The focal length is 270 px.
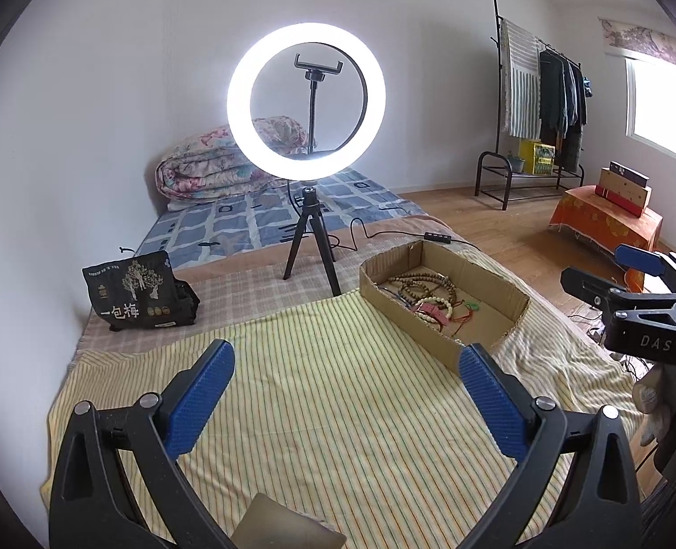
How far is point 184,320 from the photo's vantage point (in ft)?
1.453

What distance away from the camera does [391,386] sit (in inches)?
13.20

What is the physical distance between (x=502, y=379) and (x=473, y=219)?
5.572ft

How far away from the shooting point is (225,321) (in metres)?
0.460

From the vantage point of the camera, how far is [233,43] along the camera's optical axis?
3.514 feet

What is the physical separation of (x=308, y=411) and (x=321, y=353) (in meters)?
0.099

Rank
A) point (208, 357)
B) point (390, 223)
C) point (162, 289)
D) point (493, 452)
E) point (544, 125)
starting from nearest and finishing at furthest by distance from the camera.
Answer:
point (208, 357) → point (493, 452) → point (162, 289) → point (390, 223) → point (544, 125)

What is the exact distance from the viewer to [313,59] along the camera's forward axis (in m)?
0.309

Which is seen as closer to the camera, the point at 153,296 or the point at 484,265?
the point at 153,296

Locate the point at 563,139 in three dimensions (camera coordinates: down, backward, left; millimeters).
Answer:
(-1166, -1558, -1969)

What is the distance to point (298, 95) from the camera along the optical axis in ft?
4.578

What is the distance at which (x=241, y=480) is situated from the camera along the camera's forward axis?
0.232 metres

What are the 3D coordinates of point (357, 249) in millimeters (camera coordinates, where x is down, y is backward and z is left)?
(-59, -642, -45)

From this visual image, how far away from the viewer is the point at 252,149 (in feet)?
1.136

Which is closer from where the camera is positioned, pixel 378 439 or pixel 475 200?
pixel 378 439

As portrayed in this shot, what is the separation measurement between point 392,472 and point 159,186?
4.083 feet

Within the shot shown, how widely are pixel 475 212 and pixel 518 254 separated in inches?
21.66
